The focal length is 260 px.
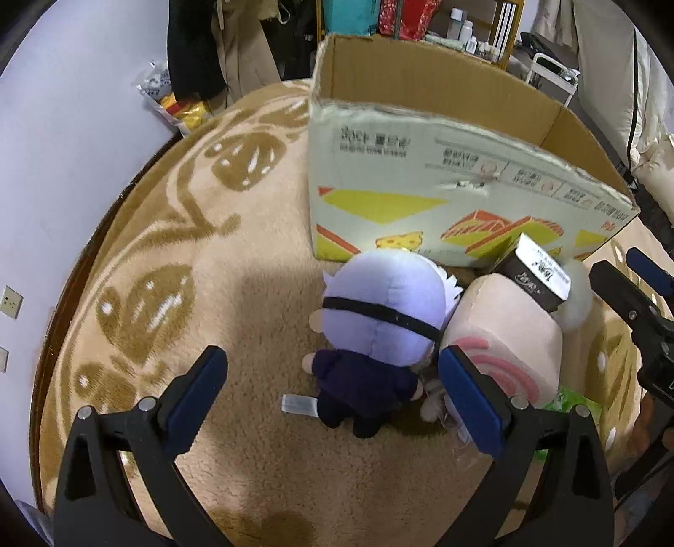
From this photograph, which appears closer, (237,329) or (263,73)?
(237,329)

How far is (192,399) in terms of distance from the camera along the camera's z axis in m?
0.07

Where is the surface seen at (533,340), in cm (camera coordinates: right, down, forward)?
(10.7, 3.5, 10.5)

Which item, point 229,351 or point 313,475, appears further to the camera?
point 229,351

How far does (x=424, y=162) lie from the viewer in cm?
9.3

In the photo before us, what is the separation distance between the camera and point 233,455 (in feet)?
0.40

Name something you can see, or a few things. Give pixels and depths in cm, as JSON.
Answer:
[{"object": "pink cushion", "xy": [506, 333], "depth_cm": 10.5}, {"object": "box", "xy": [421, 198], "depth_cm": 11.4}]

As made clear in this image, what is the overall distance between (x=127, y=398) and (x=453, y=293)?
242 millimetres

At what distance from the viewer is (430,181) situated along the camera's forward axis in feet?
0.34

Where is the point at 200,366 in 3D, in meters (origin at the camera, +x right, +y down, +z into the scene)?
(-0.051, 0.035, 0.086)

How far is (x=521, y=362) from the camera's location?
9.7 centimetres

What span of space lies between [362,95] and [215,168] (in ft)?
0.55

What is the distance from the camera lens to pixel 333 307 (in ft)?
0.43

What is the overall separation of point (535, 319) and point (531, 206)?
6.3 cm

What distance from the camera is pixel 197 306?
16.7 cm

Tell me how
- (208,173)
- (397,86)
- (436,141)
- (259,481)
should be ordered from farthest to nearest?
1. (208,173)
2. (397,86)
3. (259,481)
4. (436,141)

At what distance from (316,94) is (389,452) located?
0.18 metres

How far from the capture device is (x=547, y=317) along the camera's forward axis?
0.379ft
